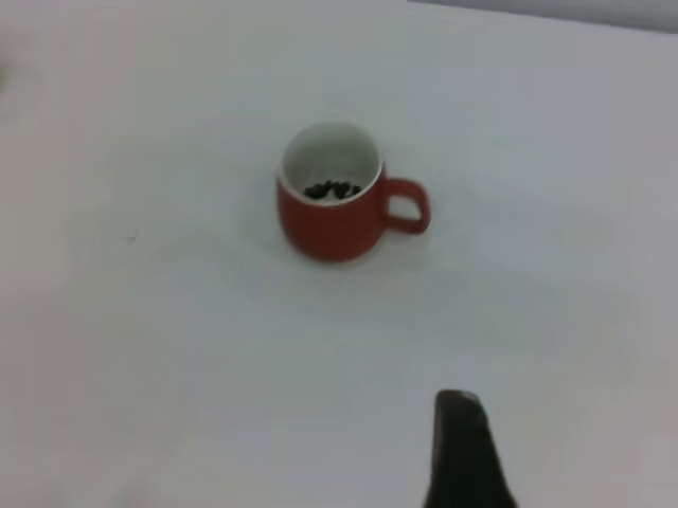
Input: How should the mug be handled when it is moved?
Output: Keep it upright and grip it gently by the handle or rim so the small dark pieces inside don't spill.
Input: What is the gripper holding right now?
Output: Nothing that can be seen
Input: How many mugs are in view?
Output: One
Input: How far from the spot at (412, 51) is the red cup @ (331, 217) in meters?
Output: 0.259
